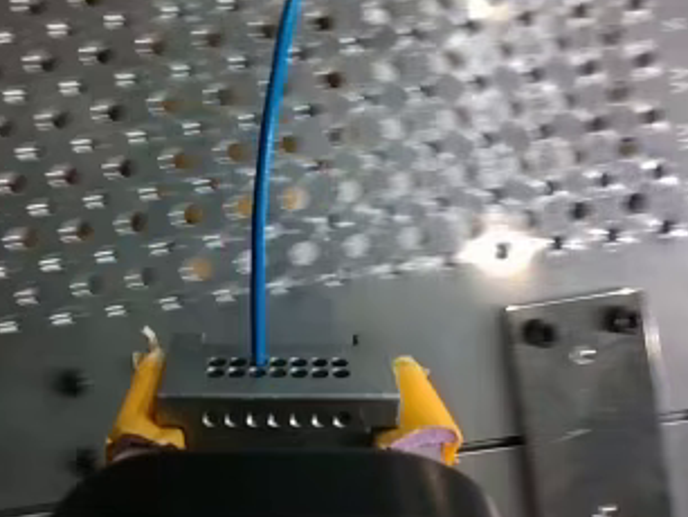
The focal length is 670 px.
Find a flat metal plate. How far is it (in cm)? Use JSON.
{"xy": [587, 407], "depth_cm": 24.6}
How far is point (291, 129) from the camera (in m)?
0.242
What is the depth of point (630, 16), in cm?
24.0
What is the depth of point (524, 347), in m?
0.244
